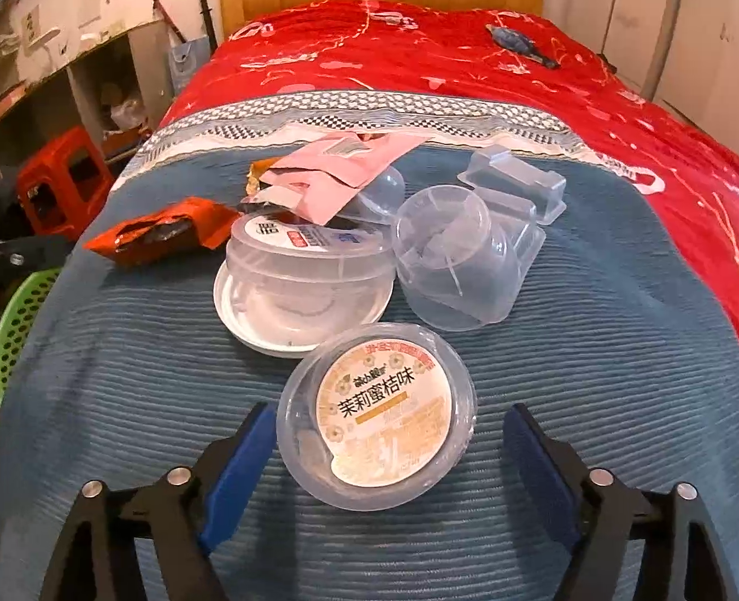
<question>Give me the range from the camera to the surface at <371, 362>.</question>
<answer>about 4.8 inches</answer>
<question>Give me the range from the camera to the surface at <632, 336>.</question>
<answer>about 6.2 inches</answer>
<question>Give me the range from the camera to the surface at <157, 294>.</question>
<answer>about 7.3 inches</answer>
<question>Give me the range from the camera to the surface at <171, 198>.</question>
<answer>about 10.1 inches</answer>
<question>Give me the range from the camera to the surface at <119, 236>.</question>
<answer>about 7.1 inches</answer>
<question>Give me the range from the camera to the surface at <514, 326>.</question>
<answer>about 6.5 inches</answer>
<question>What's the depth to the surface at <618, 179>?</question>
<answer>about 11.4 inches</answer>
